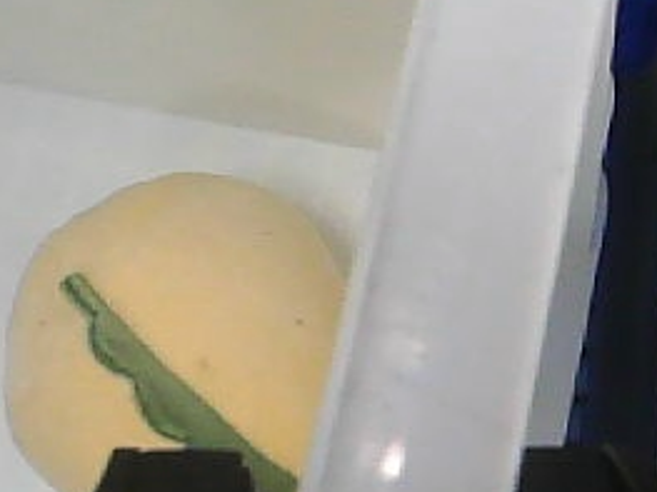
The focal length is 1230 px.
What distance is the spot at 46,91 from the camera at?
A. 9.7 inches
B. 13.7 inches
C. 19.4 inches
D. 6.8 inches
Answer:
B
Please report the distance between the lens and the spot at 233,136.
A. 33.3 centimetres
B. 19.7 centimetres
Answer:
A
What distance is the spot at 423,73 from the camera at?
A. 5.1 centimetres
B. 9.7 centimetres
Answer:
B
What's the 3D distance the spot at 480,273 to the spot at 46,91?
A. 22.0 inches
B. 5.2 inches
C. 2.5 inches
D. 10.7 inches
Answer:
D
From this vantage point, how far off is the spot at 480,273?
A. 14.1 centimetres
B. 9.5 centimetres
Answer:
B
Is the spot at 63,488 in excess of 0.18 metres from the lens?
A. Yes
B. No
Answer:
A
